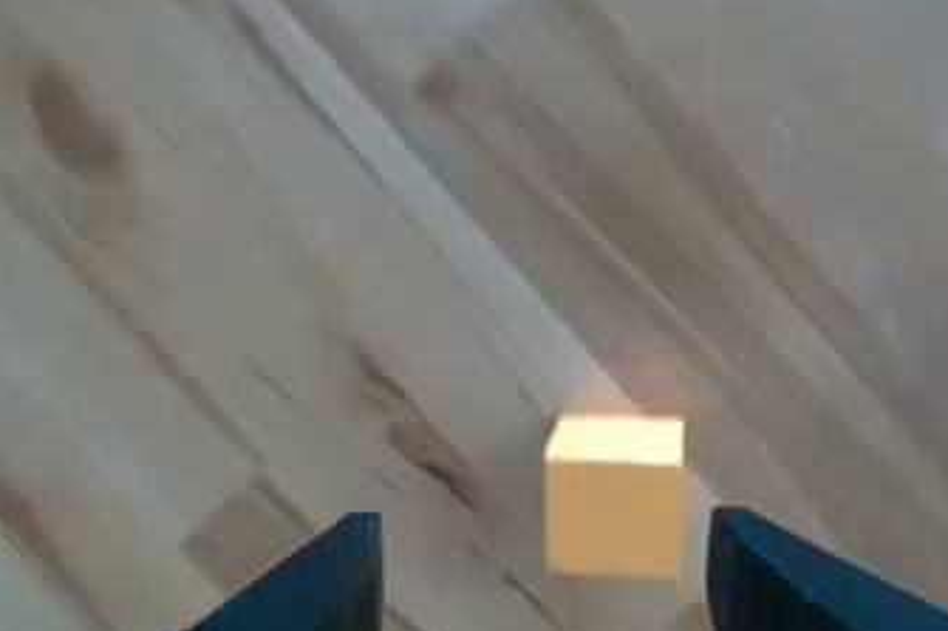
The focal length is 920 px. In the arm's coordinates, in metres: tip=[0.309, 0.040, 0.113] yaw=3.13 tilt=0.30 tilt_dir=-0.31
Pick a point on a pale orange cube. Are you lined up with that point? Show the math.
Pale orange cube: at (609, 454)
Going straight down, the gripper lands at: (656, 335)
Error right in the picture ≈ -0.007 m
Error up in the picture ≈ -0.022 m
Picture right, in the arm's axes = (cos(yaw), sin(yaw)) = (cos(3.13), sin(3.13)) = (-1.000, 0.012)
Picture up, in the arm's axes = (-sin(yaw), cos(yaw)) = (-0.012, -1.000)
Move = error right × picture right + error up × picture up = -0.007 × (-1.000, 0.012) + (-0.022) × (-0.012, -1.000) = (0.007, 0.022) m
Goal = tip + move = (0.309, 0.040) + (0.007, 0.022) = (0.316, 0.062) m
Length of the move = √(0.007² + 0.022²) = 0.023 m
Lined up (within 0.02 m)? 0.023 ≥ 0.02, so no
